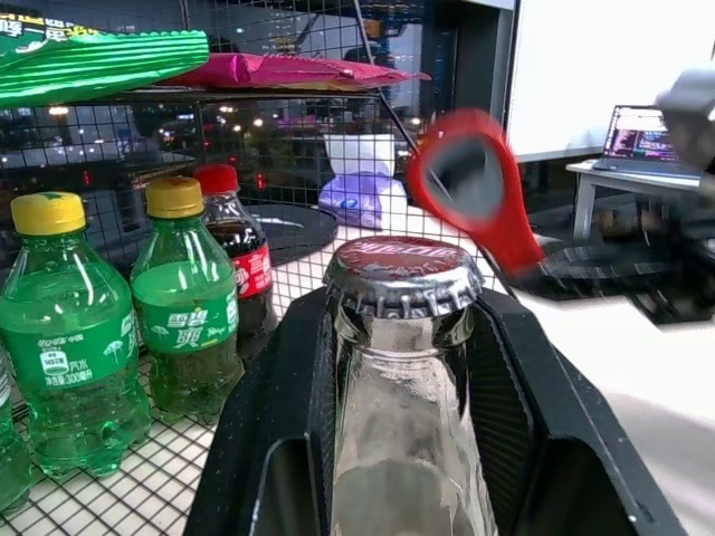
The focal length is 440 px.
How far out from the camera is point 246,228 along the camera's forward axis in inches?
13.09

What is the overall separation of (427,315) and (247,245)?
267mm

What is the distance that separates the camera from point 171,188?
0.26 m

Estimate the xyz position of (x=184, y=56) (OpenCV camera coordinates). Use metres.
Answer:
(-0.061, -0.074, 0.153)

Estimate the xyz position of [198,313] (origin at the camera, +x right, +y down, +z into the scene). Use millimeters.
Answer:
(-97, 27, 267)

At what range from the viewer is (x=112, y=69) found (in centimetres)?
14.2

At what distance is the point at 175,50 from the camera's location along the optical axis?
0.15 m

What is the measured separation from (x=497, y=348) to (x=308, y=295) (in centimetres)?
4.1

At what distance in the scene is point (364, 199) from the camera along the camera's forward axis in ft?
2.48

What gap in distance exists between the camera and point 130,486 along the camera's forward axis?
10.03 inches

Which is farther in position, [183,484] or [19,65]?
[183,484]

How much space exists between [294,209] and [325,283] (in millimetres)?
681

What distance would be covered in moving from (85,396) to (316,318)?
216 millimetres

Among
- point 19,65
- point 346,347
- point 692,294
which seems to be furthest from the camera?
point 692,294

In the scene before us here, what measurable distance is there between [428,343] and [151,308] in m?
0.22

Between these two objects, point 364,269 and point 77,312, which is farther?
point 77,312

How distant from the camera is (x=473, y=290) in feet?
0.28

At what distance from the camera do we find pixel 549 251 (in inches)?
7.41

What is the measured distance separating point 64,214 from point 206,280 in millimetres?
81

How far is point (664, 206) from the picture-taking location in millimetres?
192

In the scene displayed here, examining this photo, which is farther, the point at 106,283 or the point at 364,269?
the point at 106,283

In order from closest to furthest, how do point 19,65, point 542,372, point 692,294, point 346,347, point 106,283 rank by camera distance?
point 542,372
point 346,347
point 19,65
point 692,294
point 106,283

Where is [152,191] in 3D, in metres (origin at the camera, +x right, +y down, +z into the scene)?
(-0.119, -0.045, 0.255)
